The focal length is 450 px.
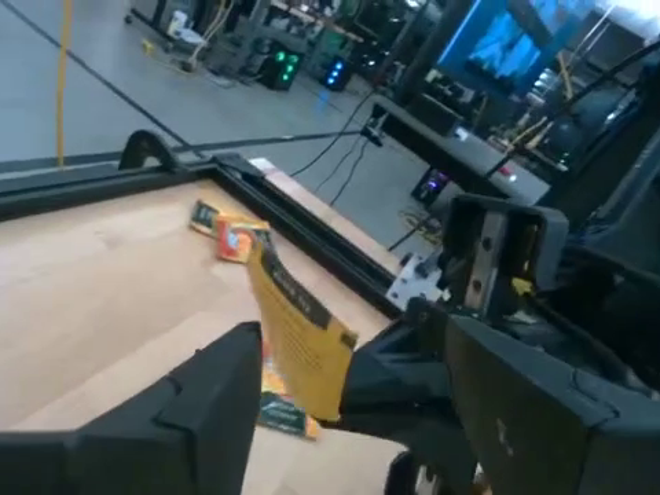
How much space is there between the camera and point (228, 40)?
444.7 centimetres

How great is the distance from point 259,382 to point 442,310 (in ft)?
0.421

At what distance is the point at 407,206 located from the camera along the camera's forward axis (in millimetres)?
3864

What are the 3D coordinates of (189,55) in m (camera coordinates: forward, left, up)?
(3.983, 1.283, 1.741)

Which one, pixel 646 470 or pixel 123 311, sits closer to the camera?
pixel 646 470

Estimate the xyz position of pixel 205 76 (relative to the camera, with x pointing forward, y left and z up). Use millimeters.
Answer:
(3986, 1131, 1550)

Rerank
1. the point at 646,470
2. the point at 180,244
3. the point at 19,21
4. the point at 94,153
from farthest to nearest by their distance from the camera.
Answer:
the point at 19,21 → the point at 94,153 → the point at 180,244 → the point at 646,470

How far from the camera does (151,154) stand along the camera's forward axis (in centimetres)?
52.3

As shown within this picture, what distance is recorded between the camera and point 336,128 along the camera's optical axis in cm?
486.8

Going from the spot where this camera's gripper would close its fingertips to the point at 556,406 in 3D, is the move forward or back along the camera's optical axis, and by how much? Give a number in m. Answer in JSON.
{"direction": "back", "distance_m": 0.044}

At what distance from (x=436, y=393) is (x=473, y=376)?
104 mm

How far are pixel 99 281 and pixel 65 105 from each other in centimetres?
242.2

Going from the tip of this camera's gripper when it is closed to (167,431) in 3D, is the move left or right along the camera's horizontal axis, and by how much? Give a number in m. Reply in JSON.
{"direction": "left", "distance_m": 0.026}

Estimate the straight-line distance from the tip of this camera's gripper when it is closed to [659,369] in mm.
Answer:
192

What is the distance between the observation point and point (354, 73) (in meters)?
5.444

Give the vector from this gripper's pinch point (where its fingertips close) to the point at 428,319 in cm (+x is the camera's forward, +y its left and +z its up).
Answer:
(9.9, -4.1, -1.3)

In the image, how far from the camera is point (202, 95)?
139.39 inches

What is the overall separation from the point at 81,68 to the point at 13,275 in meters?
3.055

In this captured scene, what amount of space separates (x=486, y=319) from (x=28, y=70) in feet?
9.707

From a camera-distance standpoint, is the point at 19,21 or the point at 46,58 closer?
the point at 46,58

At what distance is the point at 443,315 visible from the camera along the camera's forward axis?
20.2 cm

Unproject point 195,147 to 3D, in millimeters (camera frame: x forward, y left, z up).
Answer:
(2710, 829, 614)

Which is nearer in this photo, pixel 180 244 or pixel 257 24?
pixel 180 244

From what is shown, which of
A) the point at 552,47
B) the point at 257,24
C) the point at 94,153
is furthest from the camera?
the point at 257,24

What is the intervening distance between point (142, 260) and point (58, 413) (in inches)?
6.60

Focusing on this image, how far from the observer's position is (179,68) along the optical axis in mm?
3766

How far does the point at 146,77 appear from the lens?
319.7 centimetres
